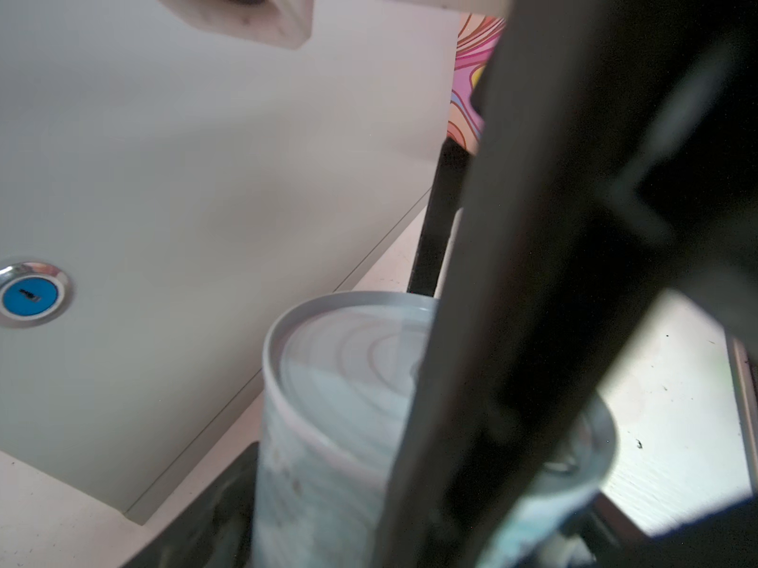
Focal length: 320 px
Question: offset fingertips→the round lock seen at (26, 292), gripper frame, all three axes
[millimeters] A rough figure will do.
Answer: 150 millimetres left; 25 millimetres up; 53 millimetres forward

